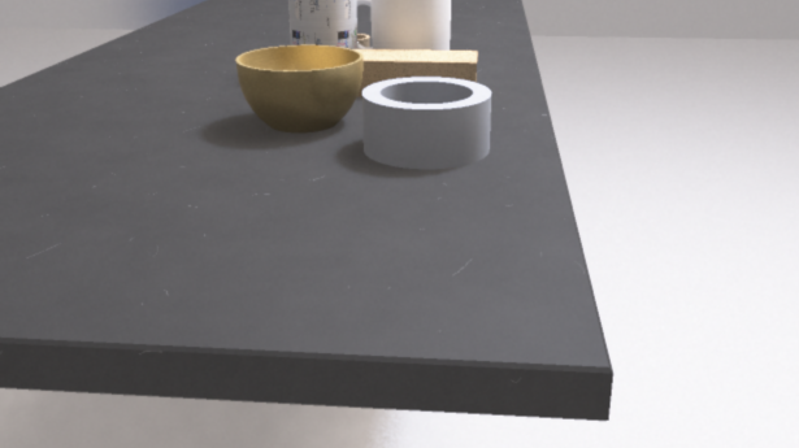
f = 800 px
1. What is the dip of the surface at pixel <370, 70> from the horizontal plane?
90°.
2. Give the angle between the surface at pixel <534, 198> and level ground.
0°.
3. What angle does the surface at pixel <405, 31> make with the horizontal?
89°.
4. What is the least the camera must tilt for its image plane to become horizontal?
66°.
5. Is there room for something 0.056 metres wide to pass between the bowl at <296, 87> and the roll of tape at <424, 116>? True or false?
False.
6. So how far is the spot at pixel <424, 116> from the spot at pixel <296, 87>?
0.127 metres.
